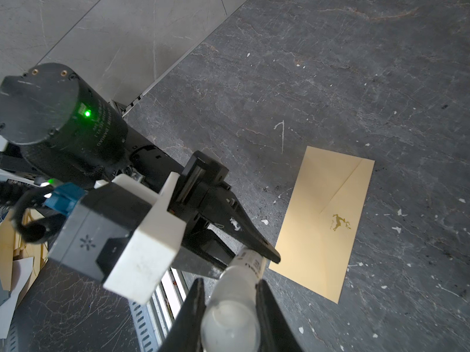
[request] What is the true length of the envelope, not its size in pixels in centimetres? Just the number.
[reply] 21.9
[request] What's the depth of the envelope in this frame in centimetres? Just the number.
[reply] 33.0
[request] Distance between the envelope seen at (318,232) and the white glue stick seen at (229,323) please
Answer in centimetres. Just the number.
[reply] 29.7
